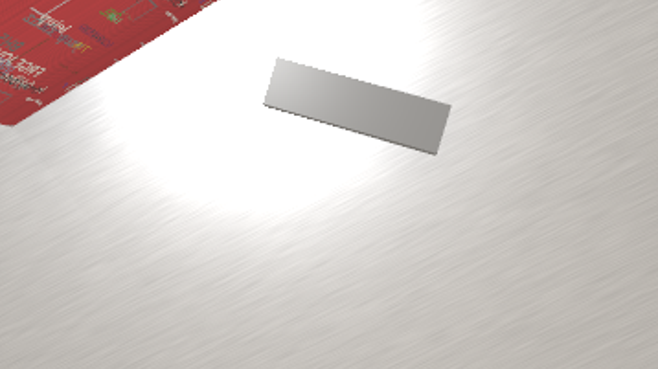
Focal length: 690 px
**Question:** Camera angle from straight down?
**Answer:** 7°.

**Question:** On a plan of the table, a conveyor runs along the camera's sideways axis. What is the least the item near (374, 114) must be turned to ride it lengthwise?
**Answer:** 17°.

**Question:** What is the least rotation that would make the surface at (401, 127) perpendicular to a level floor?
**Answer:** 90°.

